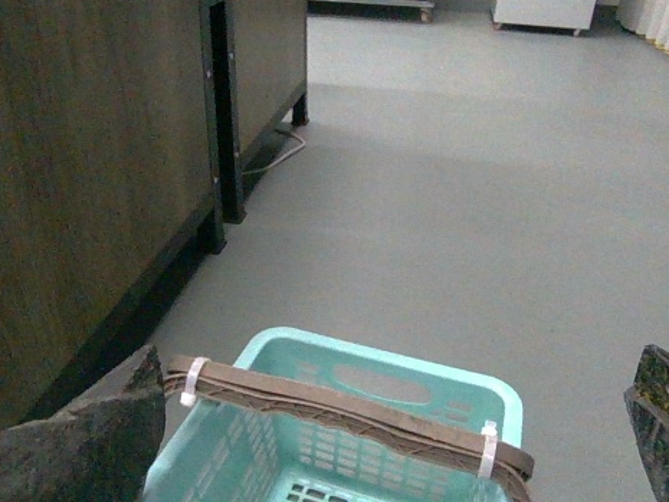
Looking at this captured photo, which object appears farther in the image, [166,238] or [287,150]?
[287,150]

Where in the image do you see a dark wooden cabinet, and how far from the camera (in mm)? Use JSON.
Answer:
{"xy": [61, 135], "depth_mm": 580}

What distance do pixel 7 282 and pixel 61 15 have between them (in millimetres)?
264

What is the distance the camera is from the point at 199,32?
0.90 meters

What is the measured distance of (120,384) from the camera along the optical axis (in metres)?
0.09

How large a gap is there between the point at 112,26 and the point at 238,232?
507mm

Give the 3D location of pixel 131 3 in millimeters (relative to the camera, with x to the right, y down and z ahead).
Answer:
(-245, -299, 690)

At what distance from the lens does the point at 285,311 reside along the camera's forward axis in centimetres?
89.8

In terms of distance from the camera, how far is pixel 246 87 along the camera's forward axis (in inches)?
43.84

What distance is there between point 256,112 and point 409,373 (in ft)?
2.58

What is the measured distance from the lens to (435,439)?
0.36m

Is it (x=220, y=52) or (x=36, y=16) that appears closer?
(x=36, y=16)

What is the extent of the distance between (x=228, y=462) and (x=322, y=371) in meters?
0.13

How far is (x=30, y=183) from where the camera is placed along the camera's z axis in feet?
1.76

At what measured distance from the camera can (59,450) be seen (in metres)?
0.07

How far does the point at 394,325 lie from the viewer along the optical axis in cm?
87.1

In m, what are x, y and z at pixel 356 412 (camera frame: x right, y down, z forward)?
(0.014, 0.103, 0.369)

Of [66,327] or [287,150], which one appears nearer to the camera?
[66,327]
